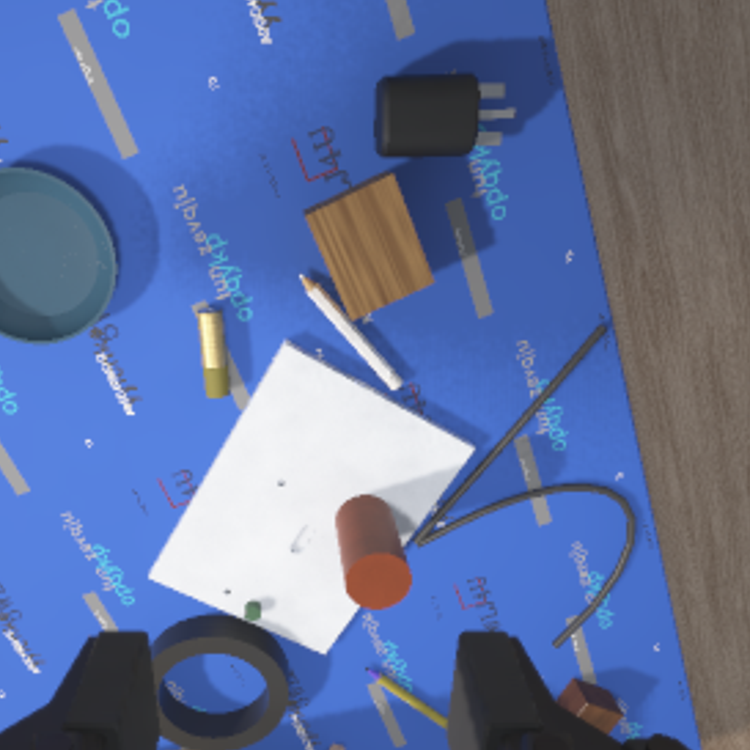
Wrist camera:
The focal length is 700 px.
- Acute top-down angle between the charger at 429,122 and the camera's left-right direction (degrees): 0 degrees
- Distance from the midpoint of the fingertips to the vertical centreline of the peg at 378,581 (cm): 15 centimeters
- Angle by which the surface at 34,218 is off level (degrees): 0 degrees
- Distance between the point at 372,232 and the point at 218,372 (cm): 12 centimeters
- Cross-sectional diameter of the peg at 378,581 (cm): 4 centimeters
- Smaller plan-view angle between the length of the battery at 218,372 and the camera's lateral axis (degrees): 89 degrees
